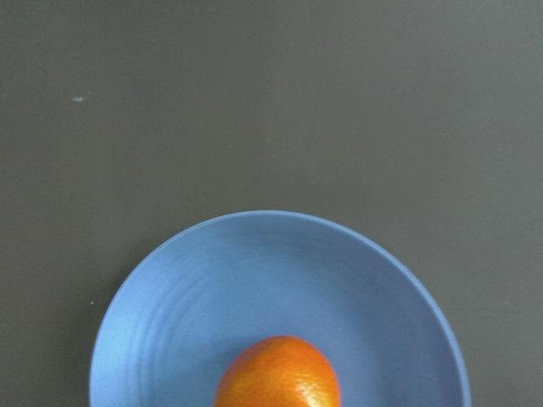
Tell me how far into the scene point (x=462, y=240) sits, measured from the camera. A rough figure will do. 24 centimetres.
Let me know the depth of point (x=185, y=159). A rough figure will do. 27 centimetres.
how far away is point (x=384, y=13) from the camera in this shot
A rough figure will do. 24 centimetres.
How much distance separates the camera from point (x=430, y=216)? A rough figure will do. 24 centimetres.
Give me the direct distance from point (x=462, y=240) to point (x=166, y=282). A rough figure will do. 19 centimetres.
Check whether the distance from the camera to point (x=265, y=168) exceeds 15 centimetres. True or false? True.
